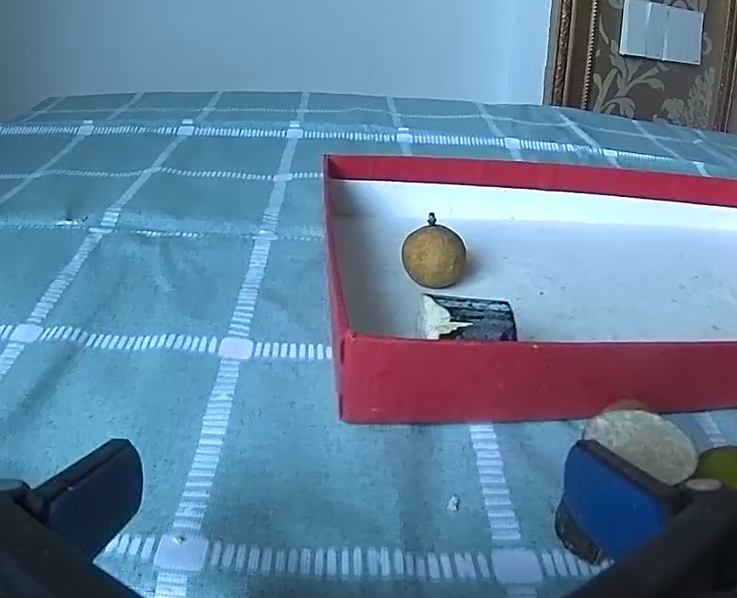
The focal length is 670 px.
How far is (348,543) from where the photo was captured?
0.17 meters

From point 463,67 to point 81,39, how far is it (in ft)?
1.77

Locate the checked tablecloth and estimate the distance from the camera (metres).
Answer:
(16, 273), 0.295 metres

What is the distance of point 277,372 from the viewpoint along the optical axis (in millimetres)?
245

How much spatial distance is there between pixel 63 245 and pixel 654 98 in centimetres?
94.0

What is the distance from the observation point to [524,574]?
6.55 inches

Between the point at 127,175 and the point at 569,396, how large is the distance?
0.33 meters

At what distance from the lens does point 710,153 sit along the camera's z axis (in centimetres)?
61.5

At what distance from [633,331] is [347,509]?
6.44 inches

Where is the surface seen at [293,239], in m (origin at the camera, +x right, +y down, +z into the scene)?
(-0.040, -0.031, 0.350)

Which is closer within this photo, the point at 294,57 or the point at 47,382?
the point at 47,382

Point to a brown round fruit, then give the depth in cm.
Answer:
[434,255], 29.0 cm

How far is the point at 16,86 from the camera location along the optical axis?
76.6cm

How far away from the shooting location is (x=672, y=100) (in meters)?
0.98

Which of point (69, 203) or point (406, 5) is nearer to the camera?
point (69, 203)

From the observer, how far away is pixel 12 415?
20.6 cm

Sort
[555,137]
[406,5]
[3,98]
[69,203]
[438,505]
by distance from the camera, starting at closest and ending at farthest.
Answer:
[438,505]
[69,203]
[555,137]
[3,98]
[406,5]

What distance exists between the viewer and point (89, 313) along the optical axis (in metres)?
0.27

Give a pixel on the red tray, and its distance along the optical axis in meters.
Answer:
(643, 385), 0.218 meters

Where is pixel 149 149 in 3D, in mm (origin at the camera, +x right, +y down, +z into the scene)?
(-167, -114, 484)
